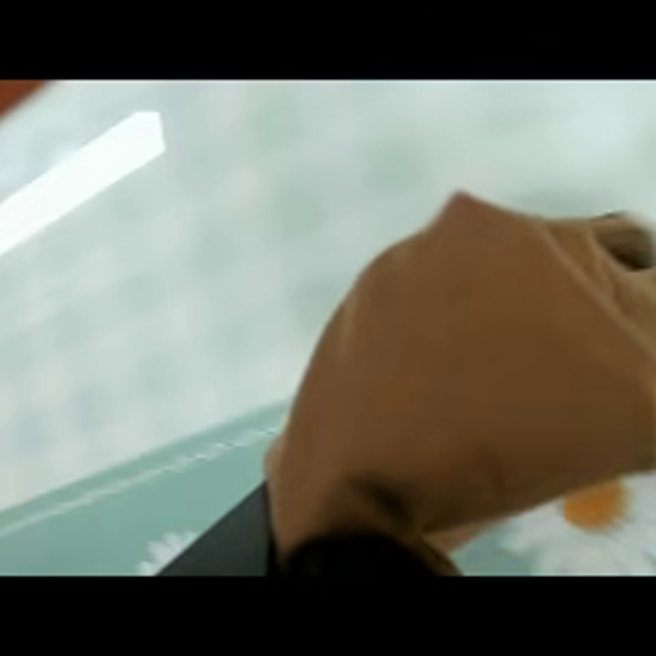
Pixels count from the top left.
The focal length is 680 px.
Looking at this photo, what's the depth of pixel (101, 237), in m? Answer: 0.611
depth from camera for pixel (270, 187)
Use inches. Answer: 21.3
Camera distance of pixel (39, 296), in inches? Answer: 24.8
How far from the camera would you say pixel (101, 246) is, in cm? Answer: 61.0
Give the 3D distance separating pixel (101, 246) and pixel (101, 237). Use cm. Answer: 0.8
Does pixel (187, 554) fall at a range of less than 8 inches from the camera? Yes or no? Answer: Yes
